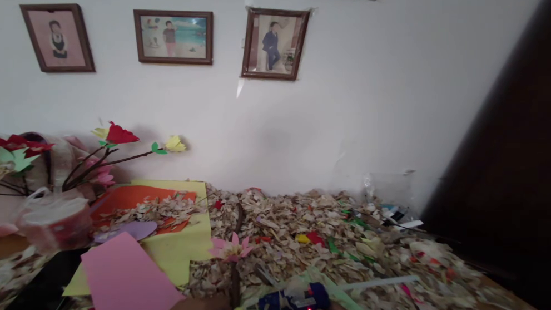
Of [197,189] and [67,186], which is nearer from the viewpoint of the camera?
[67,186]

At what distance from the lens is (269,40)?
0.455 meters

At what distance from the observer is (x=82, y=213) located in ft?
0.976

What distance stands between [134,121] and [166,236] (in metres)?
0.448

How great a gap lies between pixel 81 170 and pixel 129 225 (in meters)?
0.229

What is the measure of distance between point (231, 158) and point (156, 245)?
1.175ft

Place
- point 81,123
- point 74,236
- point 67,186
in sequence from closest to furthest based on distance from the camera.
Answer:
point 74,236 → point 67,186 → point 81,123

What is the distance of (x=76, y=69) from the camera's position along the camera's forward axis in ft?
1.202

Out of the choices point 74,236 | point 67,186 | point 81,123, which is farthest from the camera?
point 81,123

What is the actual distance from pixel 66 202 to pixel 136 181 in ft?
0.853

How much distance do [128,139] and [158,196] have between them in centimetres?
26.4

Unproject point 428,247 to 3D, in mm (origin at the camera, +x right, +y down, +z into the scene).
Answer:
(350, 293, 525)

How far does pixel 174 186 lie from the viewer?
21.67 inches

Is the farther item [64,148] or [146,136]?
[146,136]

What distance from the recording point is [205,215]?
0.472 metres

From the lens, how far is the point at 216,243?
38.2 cm

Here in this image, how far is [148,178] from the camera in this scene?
1.758ft

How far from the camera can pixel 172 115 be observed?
1.599 ft

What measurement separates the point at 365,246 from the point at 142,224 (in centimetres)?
53.9

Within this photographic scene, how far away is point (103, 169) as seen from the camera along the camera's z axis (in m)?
0.413

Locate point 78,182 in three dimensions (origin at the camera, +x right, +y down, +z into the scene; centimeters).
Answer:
(-51.7, 9.9, 36.3)

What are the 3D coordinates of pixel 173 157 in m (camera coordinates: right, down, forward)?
(-0.343, 0.012, 0.534)

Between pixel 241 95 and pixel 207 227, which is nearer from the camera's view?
pixel 207 227
